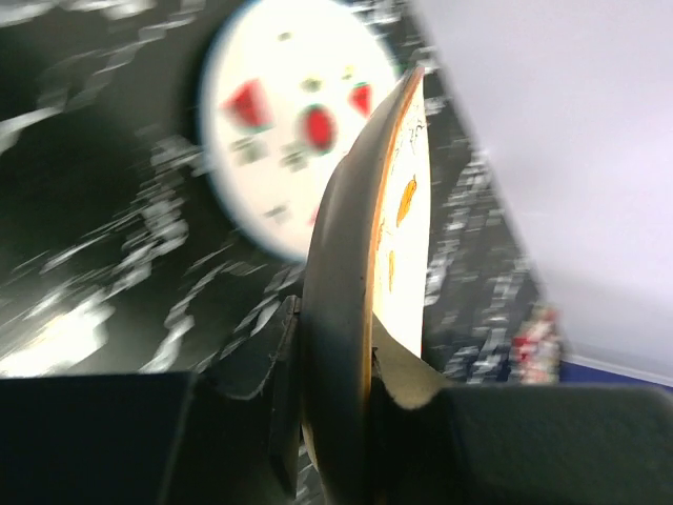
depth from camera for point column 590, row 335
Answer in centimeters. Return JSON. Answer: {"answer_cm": 79.2}
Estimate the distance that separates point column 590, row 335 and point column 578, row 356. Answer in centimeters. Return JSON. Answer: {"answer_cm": 12.2}
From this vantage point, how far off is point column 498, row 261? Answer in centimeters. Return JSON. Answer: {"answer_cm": 61.1}
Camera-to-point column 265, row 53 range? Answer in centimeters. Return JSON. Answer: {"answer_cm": 29.2}
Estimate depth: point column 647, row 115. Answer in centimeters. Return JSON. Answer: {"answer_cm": 38.4}
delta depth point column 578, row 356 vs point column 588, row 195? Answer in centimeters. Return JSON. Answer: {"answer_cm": 38.7}
